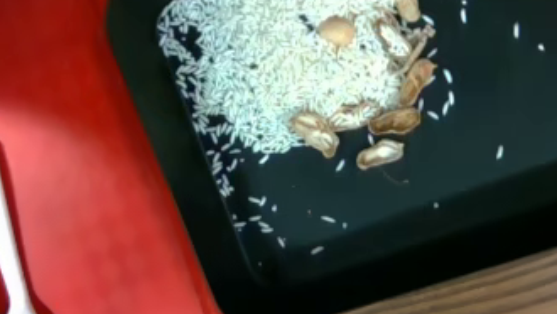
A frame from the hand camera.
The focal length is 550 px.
**Question:** Distance between the white fork near (7, 272) and the spot at pixel (98, 294) please
(Unit: centimeters) Digits only.
**Answer:** 5.9

**Question:** Estimate depth: the white fork near (7, 272). (Unit: centimeters) Digits only.
**Answer:** 32.7

**Question:** Given the spot at pixel (394, 108) and the spot at pixel (98, 294), return the one farther from the camera.
**Answer:** spot at pixel (98, 294)

**Question:** Compute the depth of the spot at pixel (250, 93) in camera coordinates. (Unit: centimeters) Digits only.
**Answer:** 28.9

**Question:** The spot at pixel (238, 156) is how far from the camera? (Unit: centimeters) Digits only.
**Answer:** 29.6

